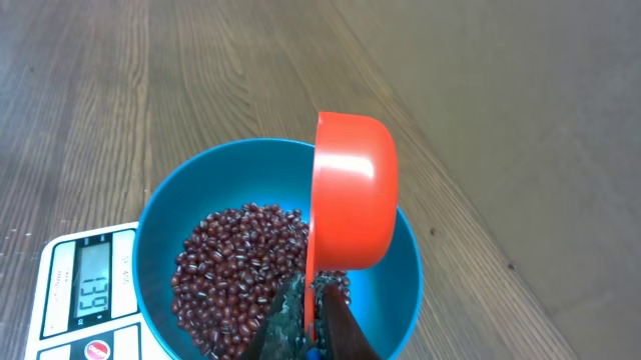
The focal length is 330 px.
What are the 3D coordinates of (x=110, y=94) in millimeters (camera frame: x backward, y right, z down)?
(-367, -236, -96)

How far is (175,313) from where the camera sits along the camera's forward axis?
0.19 meters

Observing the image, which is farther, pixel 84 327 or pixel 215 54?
pixel 215 54

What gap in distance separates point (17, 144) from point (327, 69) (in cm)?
40.9

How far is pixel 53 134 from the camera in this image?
1.026 feet

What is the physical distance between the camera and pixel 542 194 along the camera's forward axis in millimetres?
338

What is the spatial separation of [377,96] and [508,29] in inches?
8.19

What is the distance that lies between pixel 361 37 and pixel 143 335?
2.000 ft

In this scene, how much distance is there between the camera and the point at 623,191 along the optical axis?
277 millimetres

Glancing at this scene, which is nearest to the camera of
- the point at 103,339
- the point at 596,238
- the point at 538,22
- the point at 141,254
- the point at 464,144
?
the point at 141,254

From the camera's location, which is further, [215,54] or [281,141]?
[215,54]

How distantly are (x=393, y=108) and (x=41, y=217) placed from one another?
0.46 m

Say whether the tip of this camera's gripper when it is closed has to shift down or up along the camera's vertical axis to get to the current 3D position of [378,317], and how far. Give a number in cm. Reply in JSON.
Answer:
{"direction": "down", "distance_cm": 5.6}

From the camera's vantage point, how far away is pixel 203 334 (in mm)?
191

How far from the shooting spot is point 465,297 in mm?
323

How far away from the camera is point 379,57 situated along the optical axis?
1.942 ft

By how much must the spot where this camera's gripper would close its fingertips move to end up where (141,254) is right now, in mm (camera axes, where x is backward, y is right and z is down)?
(-73, -92, 5)

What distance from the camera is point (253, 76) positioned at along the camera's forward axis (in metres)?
0.47

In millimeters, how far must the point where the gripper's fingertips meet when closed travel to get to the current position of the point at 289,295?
18

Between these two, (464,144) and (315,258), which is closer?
(315,258)

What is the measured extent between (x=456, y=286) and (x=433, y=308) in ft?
0.14

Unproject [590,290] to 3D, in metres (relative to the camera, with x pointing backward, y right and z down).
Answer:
(-0.302, 0.256, 0.106)

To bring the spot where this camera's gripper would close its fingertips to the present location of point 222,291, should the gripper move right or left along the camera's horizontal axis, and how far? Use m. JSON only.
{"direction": "left", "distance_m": 0.060}

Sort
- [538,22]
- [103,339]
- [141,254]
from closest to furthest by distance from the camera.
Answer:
[141,254], [103,339], [538,22]

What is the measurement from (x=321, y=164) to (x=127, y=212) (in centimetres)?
24.8

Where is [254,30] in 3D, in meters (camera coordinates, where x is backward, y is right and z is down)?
(-0.560, -0.109, -0.256)

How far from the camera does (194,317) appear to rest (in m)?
0.19
